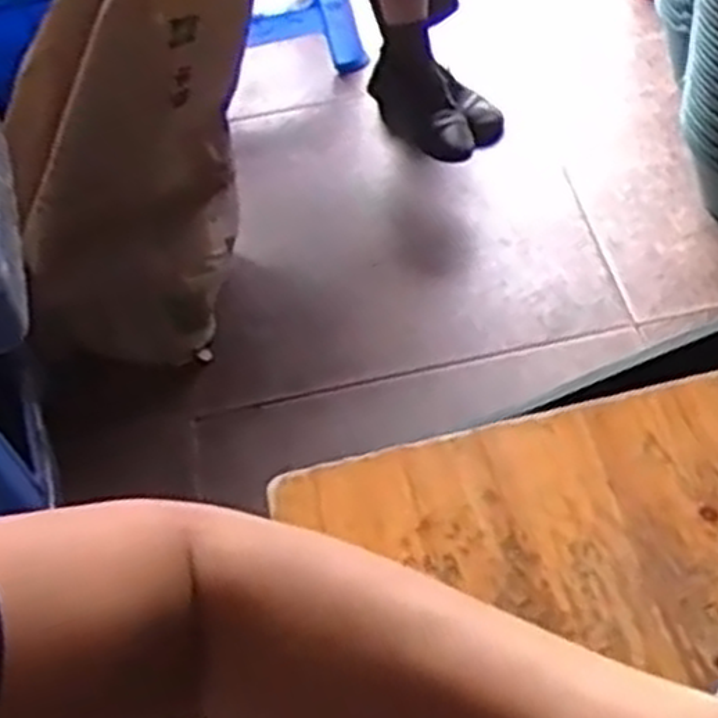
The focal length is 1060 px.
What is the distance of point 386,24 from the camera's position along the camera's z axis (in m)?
1.457

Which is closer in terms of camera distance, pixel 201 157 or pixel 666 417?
pixel 666 417

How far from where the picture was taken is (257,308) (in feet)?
4.780

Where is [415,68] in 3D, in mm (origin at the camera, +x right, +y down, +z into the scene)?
(79, -412, 1477)

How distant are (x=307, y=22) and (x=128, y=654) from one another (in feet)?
4.740

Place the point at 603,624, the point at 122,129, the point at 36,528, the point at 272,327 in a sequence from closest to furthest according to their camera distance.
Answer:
1. the point at 36,528
2. the point at 603,624
3. the point at 122,129
4. the point at 272,327

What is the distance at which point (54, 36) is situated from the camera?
1167 millimetres

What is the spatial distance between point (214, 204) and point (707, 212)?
695 millimetres

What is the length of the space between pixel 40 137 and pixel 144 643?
101.1cm

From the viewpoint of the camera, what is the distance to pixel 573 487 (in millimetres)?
435

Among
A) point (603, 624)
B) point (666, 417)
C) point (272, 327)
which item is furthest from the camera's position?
point (272, 327)

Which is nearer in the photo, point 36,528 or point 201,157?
point 36,528

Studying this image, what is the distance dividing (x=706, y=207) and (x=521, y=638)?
4.111 feet

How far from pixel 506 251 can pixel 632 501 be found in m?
1.132

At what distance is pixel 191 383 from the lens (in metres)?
1.395

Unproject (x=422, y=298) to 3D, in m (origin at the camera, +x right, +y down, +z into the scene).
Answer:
(0.089, -0.085, 1.488)

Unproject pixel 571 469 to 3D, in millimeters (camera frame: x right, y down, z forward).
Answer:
(89, 46, 440)

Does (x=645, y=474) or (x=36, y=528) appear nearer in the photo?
(x=36, y=528)

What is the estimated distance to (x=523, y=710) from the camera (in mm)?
315

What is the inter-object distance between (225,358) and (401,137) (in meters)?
0.463

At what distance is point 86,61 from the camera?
1.170 meters

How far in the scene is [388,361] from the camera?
143.8cm

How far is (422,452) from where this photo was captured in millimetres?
458
